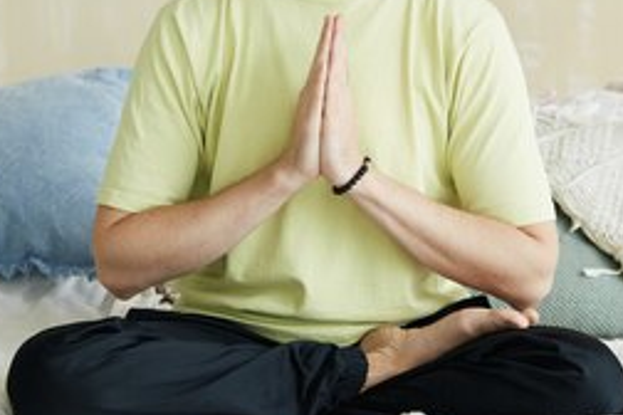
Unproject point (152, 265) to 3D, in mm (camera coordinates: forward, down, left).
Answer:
(2310, 69, 189)

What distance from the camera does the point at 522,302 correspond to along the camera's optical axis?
2372mm

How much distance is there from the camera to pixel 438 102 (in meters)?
2.40

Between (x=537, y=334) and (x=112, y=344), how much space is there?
0.49m

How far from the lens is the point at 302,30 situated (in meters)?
2.41

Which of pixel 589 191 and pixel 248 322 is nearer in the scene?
pixel 248 322

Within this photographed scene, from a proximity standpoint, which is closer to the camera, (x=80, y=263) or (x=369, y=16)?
(x=369, y=16)

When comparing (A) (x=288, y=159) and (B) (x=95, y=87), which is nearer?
(A) (x=288, y=159)

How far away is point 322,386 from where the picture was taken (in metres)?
2.20

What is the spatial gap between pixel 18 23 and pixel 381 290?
60.6 inches

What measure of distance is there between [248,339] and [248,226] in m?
0.15

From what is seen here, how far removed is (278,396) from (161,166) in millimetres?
363

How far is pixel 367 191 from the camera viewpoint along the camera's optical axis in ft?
7.39

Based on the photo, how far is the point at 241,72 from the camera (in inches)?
94.7

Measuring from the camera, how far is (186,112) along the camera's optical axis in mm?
2395

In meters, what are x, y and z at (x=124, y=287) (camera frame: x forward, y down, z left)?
(2.37, 0.10, 0.23)

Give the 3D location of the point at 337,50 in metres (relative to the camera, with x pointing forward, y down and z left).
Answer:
(2.25, -0.18, -0.03)

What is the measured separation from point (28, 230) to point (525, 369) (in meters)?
0.96

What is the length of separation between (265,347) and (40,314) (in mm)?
589

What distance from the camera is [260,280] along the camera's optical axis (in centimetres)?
237

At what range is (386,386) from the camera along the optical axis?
2230 millimetres
